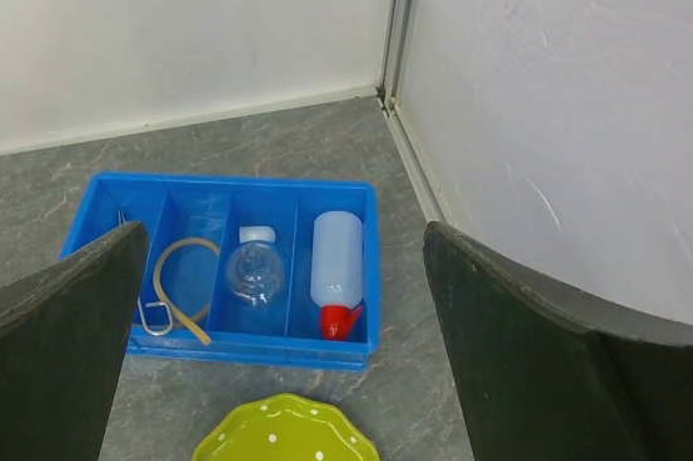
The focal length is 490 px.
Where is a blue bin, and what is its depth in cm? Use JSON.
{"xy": [230, 185], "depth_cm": 58.9}
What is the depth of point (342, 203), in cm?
59.1
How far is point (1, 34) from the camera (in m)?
0.623
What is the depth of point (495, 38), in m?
0.490
